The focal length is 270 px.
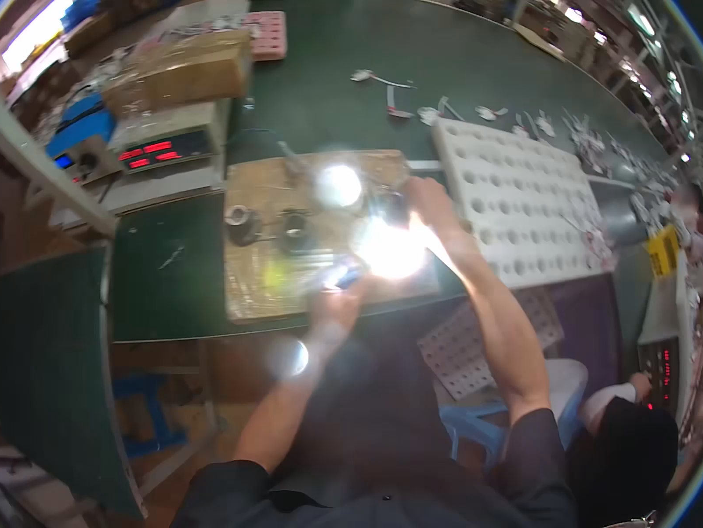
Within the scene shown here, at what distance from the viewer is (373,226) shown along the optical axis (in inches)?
17.01

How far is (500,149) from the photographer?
51.8cm

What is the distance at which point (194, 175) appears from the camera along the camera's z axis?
41.0 centimetres

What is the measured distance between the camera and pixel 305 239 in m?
0.412

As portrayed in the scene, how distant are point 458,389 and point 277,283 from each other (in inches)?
42.07

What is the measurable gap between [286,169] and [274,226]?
10.2 cm

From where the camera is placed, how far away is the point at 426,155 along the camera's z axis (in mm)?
568

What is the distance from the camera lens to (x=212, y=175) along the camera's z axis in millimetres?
424

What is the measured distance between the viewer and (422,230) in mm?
459

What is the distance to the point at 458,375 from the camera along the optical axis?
106.8 cm

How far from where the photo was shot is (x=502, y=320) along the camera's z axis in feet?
0.962

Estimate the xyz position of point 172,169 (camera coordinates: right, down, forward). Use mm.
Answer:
(-325, -174, 394)

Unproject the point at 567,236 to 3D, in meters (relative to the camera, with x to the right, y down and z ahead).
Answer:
(0.524, -0.064, 0.495)

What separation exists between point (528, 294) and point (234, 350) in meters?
1.111

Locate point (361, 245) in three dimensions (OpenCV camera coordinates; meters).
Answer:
(0.015, -0.028, 0.425)
